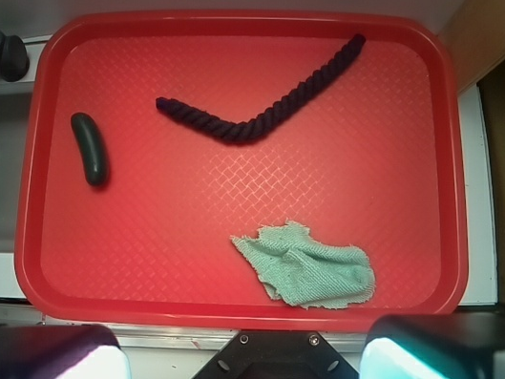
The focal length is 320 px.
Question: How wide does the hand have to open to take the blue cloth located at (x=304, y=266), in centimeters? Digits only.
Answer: 5.8

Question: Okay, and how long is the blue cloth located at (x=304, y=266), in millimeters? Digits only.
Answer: 128

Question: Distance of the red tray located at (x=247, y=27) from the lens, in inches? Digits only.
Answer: 11.4

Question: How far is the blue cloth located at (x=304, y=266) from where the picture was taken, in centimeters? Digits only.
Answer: 25.9

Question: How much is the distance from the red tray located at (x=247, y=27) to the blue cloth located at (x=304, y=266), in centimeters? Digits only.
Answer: 23.0

